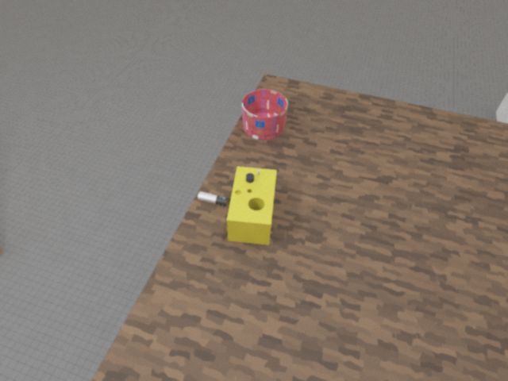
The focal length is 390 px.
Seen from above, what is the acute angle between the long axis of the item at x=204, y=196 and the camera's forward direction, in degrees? 75 deg
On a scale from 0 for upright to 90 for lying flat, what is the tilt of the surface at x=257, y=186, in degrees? 90 deg
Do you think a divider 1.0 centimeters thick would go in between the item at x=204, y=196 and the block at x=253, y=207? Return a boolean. true
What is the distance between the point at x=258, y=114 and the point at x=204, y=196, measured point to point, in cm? 35.5 centimeters
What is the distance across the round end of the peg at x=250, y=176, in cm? 2.0 centimeters
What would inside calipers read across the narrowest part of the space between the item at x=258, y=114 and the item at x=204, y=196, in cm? 23.6 centimeters
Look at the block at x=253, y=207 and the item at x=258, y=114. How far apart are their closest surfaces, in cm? 18.2 centimeters
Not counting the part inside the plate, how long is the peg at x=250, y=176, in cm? 1.3 centimeters
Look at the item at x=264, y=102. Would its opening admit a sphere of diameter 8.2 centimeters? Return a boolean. true
